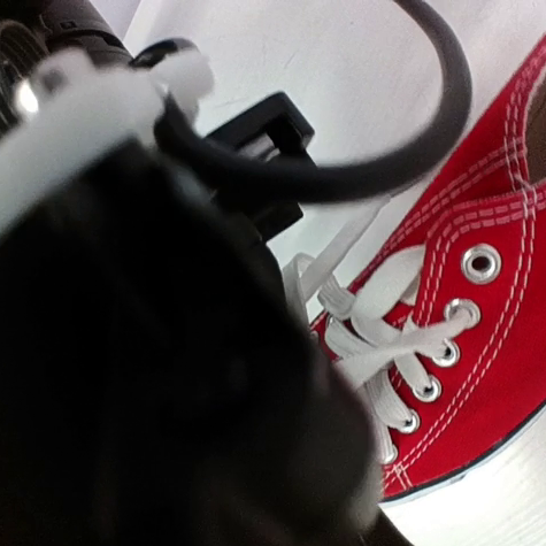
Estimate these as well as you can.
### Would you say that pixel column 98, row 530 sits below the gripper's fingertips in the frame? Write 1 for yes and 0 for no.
1.

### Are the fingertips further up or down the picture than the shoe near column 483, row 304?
Down.

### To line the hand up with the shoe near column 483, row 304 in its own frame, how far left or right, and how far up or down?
Right by 2.3 inches, up by 1.7 inches.

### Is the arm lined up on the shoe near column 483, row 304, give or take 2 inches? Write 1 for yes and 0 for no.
0

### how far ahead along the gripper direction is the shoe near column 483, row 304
Approximately 0.5 inches.

